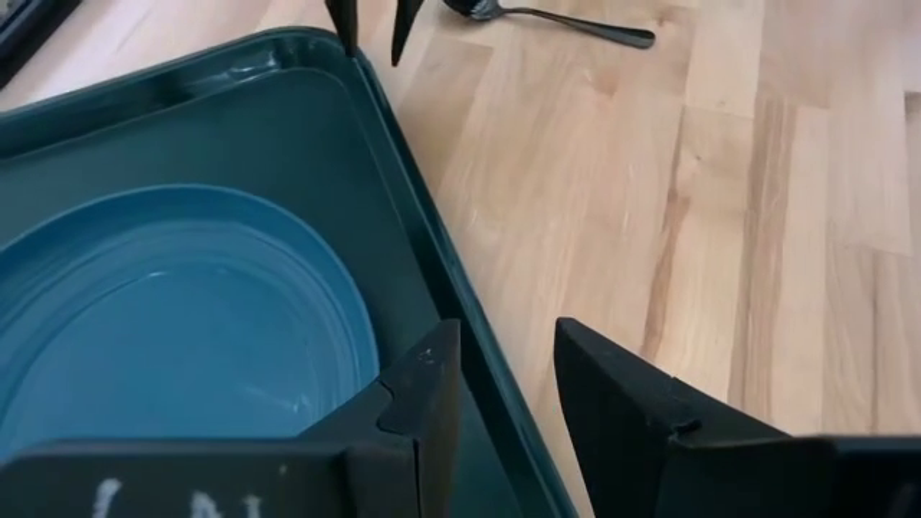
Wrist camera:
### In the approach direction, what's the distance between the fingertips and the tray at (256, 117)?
249 mm.

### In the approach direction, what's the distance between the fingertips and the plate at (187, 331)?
133 mm.

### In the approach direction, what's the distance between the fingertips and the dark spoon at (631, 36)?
302 mm.

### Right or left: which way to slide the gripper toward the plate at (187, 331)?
Left.

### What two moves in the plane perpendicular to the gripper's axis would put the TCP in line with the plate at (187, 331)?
Left: 165 mm / down: 69 mm.

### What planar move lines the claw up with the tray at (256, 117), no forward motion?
Left: 159 mm / up: 41 mm.

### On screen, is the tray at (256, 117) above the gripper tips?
Yes.

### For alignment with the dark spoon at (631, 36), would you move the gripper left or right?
Right.

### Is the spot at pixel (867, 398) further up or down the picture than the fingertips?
Down.

